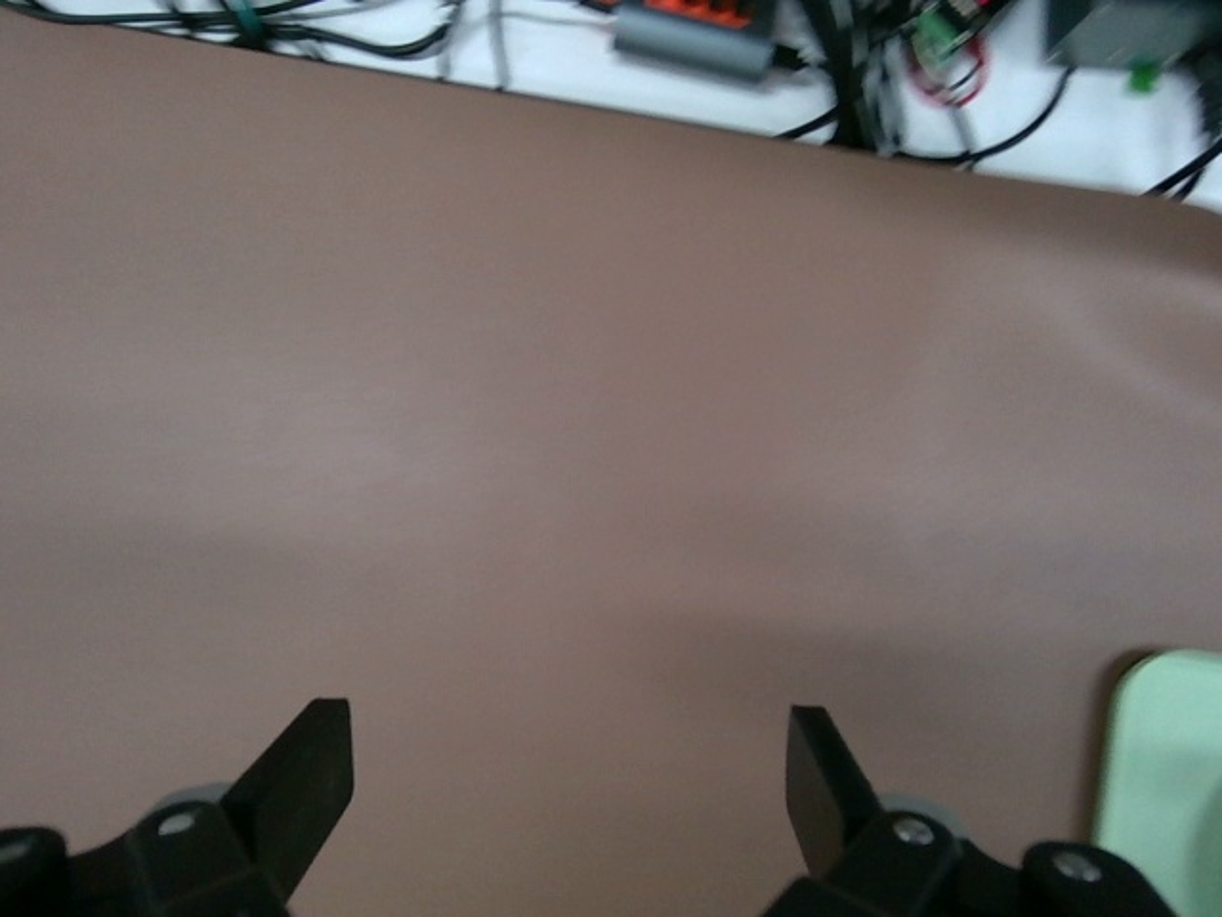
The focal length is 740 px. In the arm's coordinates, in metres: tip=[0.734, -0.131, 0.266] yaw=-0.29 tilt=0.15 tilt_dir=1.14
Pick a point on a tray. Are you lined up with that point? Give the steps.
Tray: pixel (1169, 774)
Where the gripper would land: (590, 604)
Gap right in the picture ~ 0.335 m
Gap up in the picture ~ -0.104 m
Picture right, in the arm's axes = (cos(yaw), sin(yaw)) = (cos(-0.29), sin(-0.29)) = (0.958, -0.286)
Picture up, in the arm's axes = (-sin(yaw), cos(yaw)) = (0.286, 0.958)
Move = gap right * picture right + gap up * picture up = 0.335 * (0.958, -0.286) + (-0.104) * (0.286, 0.958) = (0.291, -0.195) m
New position = tip + move = (0.734, -0.131) + (0.291, -0.195) = (1.025, -0.326) m
Distance to move = sqrt(0.291**2 + (-0.195)**2) = 0.350 m
Lined up (within 0.02 m)? 0.350 >= 0.02, so no
